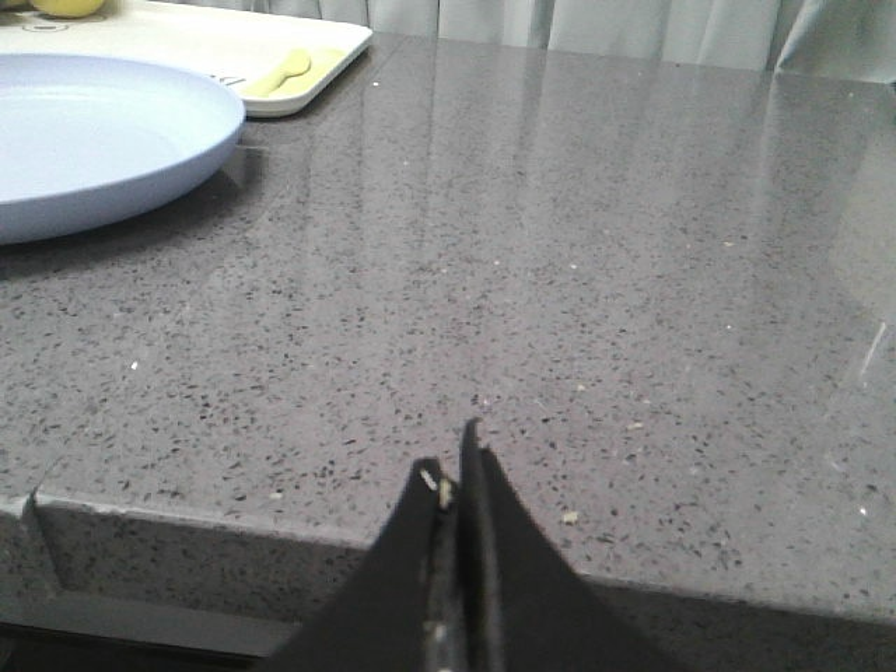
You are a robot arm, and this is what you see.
Input: left or right of the gripper, the pale blue plate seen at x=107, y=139?
Output: Left
Input: What is the vertical displacement of the pale blue plate from the gripper axis in the tool frame?
Output: 3.0 cm up
Input: what is distance of the pale blue plate to the camera
Output: 38.2 cm
